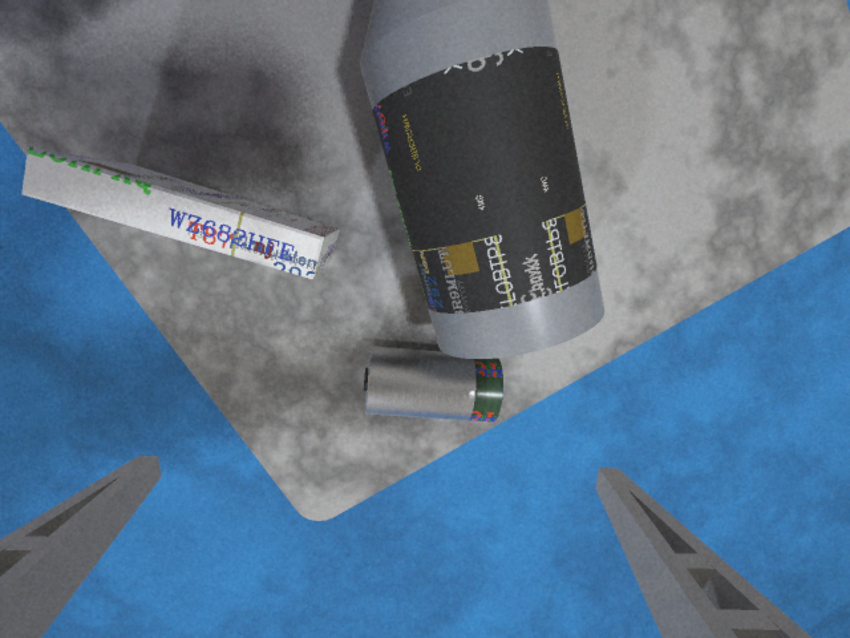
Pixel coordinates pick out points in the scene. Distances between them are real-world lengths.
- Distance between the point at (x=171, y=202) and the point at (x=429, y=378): 9.7 centimetres
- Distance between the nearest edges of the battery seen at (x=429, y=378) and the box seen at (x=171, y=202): 3.5 centimetres
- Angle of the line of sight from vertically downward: 14°
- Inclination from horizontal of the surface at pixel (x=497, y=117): 1°
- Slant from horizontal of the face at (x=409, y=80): 39°
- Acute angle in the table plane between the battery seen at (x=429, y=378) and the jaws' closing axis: 5°
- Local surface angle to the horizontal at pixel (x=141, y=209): 0°
